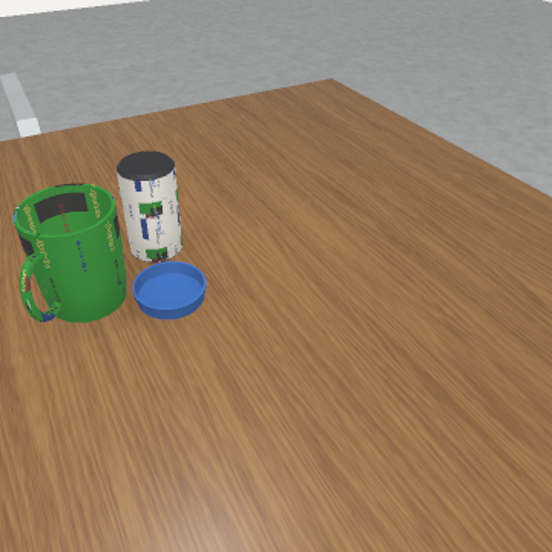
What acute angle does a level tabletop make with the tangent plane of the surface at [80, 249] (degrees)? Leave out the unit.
90
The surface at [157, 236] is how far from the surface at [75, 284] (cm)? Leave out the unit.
12.5
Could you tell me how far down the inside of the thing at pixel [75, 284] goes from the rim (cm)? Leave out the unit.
11.6
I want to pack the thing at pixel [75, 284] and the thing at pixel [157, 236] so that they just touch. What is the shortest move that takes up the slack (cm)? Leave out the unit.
3.0
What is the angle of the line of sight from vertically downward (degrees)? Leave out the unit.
50
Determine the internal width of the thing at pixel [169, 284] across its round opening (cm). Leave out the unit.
7.7
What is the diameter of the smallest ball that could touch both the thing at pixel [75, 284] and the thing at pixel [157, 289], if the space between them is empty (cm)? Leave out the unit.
0.8
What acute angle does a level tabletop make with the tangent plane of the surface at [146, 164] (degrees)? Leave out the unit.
0
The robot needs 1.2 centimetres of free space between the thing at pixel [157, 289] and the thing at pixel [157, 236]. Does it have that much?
yes
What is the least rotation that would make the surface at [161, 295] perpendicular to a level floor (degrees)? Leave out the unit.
90
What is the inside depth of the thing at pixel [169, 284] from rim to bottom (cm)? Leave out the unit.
1.4
